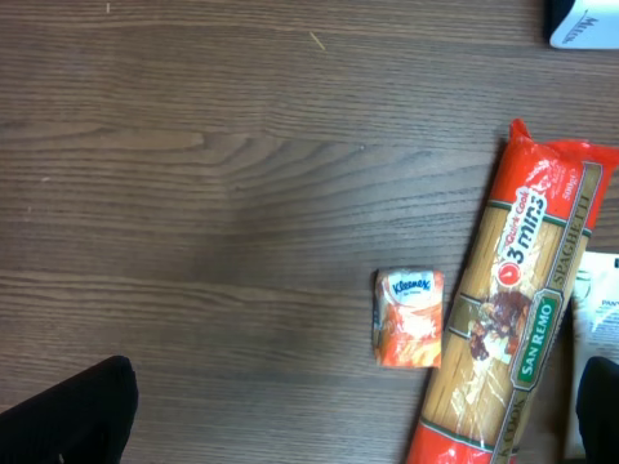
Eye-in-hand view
what is distance of the point at x=101, y=98 to the camera
36.2 centimeters

Which is at less depth: the point at x=110, y=325 or the point at x=489, y=204?
The point at x=489, y=204

How far is the point at x=368, y=393 from me, looking through this camera?
34.9 centimeters

The point at x=204, y=303 from the point at x=368, y=393, distance?
15.7 centimeters

What's the straight distance from the point at x=459, y=57 over to the point at x=107, y=172?
30.7 centimeters

Using depth, how far is the point at x=489, y=204 from the point at x=110, y=325?
32.6 centimeters

what is distance of the point at x=107, y=172 to the camera
36.3 centimeters

